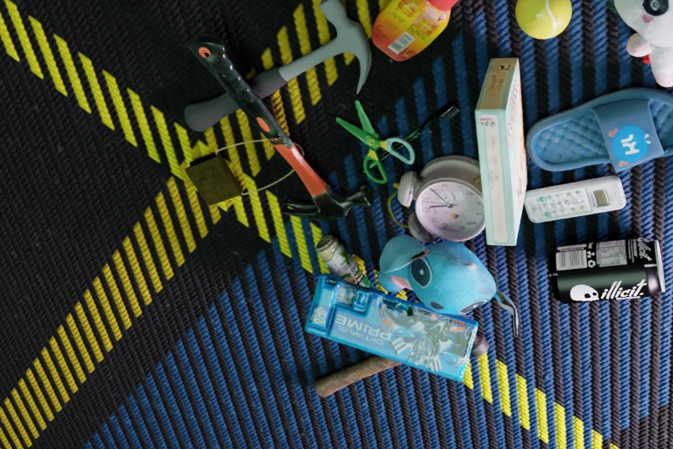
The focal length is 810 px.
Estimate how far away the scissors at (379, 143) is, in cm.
110.9
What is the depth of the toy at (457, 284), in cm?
114.0
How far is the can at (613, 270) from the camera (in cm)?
111.0
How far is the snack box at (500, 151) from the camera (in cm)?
101.2
